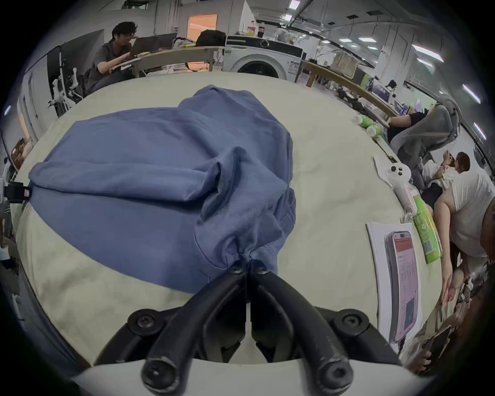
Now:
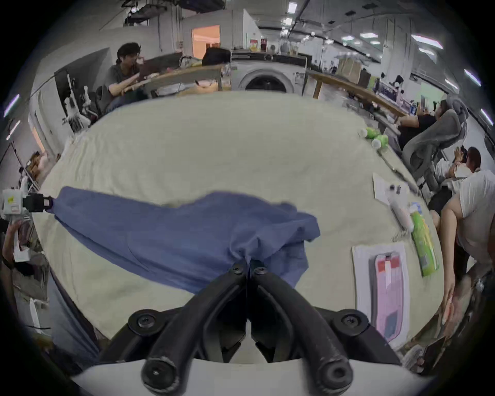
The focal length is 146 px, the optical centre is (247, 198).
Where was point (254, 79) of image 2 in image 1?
[247, 64]
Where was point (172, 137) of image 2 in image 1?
[156, 103]
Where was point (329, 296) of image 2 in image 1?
[349, 281]
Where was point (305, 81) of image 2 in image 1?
[299, 71]
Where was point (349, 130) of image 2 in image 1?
[345, 116]
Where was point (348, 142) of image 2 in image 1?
[345, 124]
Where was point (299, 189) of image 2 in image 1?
[301, 155]
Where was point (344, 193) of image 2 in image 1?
[348, 166]
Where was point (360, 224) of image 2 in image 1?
[368, 200]
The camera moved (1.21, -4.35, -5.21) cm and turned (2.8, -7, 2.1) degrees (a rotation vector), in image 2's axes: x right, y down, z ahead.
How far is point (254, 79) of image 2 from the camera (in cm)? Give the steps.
Same point in image 1: (247, 64)
Lens distortion: too large to triangulate
Estimated depth ≈ 92.6 cm
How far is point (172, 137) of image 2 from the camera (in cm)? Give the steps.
Same point in image 1: (156, 103)
Lens distortion: too large to triangulate
Estimated depth ≈ 36.0 cm
